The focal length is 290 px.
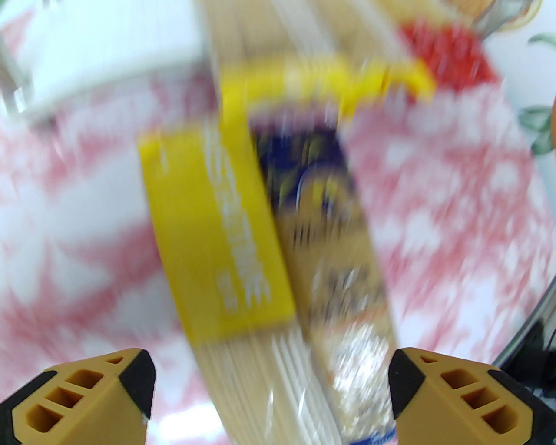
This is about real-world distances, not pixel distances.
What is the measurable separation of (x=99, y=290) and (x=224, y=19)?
208mm

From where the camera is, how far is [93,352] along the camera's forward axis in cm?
17.2

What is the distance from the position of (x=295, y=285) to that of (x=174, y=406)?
0.429 ft

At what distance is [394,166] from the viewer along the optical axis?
264 millimetres

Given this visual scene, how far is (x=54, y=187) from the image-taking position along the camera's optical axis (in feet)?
0.62

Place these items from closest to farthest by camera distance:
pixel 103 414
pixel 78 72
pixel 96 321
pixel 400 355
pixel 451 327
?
pixel 103 414
pixel 400 355
pixel 78 72
pixel 96 321
pixel 451 327

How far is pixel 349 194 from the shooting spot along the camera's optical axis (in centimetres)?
21.3

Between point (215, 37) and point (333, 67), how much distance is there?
7.5 cm

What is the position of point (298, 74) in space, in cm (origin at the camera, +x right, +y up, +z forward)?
(1.6, 8.5, 15.0)

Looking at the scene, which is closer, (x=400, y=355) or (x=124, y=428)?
(x=124, y=428)

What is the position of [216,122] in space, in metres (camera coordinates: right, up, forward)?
(-0.038, 0.073, 0.200)

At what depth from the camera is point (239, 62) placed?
14.6cm

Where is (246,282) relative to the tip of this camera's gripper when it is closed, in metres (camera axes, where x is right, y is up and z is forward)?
(-0.009, 0.010, 0.087)

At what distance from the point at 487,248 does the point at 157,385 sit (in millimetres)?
370

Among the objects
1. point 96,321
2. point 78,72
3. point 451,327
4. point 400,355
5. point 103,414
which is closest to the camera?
point 103,414

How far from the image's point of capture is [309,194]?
0.675 feet

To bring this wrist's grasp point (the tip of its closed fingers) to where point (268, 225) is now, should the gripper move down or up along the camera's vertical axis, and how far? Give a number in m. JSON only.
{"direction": "up", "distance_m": 0.045}

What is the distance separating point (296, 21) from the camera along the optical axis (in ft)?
0.51

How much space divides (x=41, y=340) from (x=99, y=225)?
111mm

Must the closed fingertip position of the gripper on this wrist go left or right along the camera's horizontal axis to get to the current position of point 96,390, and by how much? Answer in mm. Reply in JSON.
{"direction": "left", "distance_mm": 42}

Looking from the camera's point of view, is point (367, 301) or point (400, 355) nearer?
point (400, 355)

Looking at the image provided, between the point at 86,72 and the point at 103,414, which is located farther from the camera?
the point at 86,72

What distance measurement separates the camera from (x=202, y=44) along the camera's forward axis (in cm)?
17.4

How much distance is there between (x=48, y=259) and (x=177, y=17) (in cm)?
21.6

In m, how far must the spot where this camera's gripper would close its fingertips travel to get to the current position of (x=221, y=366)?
0.10

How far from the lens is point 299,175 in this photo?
208mm

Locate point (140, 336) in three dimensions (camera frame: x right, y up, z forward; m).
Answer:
(-0.093, -0.080, 0.184)
